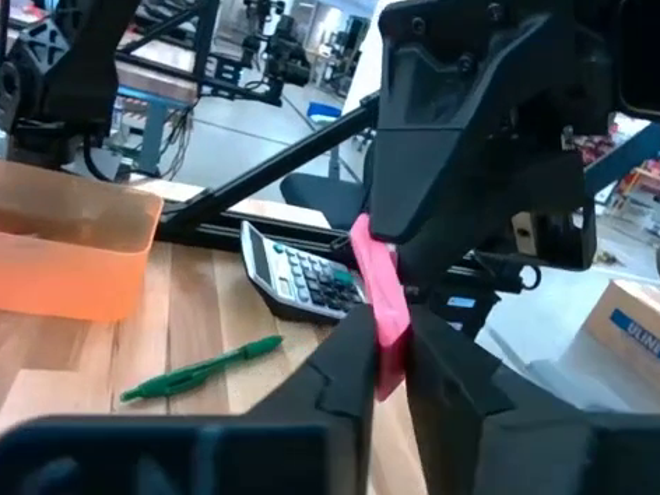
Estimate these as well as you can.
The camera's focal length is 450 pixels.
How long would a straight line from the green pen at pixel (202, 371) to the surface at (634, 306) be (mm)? 3050 millimeters.
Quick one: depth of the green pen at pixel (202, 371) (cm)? 34.4 centimeters.
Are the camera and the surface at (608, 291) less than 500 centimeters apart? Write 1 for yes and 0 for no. 1
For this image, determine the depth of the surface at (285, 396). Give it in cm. 6.4 centimeters.
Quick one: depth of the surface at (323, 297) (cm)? 46.7 centimeters.
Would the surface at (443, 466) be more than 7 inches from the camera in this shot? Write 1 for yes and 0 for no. 0
